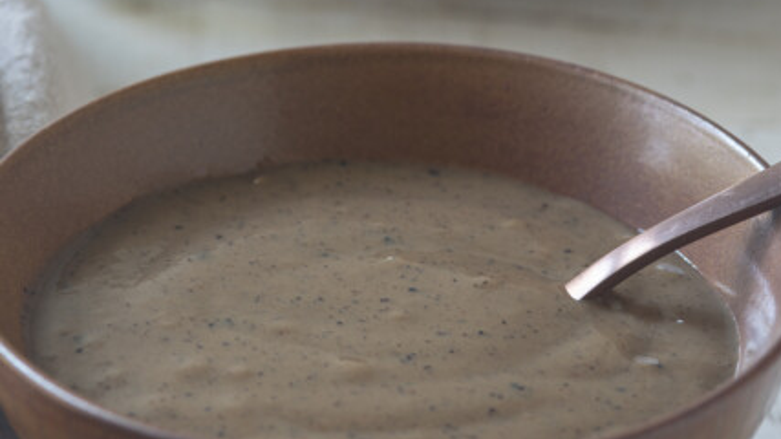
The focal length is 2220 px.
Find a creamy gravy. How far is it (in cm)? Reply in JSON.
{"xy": [372, 317], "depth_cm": 37.8}
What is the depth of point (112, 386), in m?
0.36
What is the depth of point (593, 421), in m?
0.36
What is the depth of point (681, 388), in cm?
36.9
